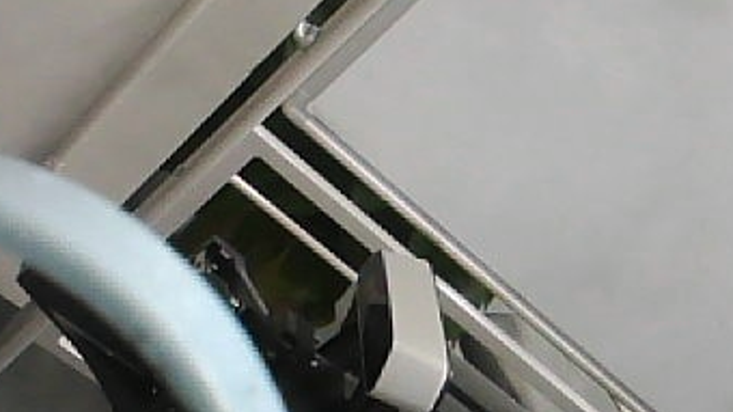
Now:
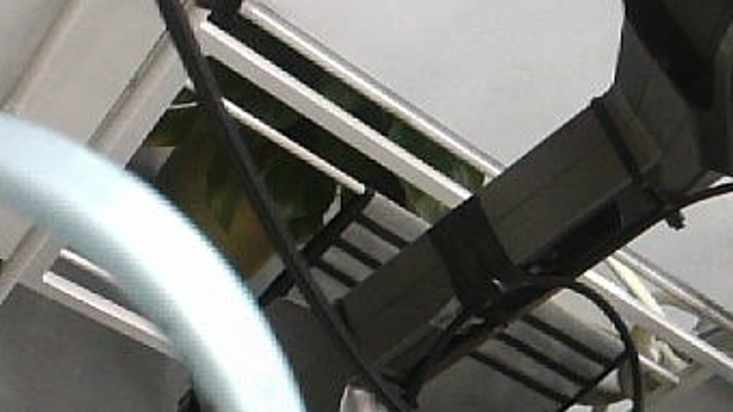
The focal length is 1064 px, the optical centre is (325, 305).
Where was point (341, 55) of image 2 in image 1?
[384, 175]
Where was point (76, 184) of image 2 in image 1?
moved
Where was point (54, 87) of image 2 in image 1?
[98, 152]
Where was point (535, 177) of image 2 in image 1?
moved
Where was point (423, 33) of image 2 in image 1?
[466, 166]
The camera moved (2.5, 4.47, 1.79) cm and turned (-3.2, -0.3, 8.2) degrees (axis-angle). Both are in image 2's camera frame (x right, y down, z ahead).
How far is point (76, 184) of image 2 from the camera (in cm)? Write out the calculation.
In image 1: it moved, so can't triangulate
Depth by eye ≈ 8.5 cm
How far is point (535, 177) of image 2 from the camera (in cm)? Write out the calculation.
In image 1: it moved, so can't triangulate
Depth by eye ≈ 42.6 cm
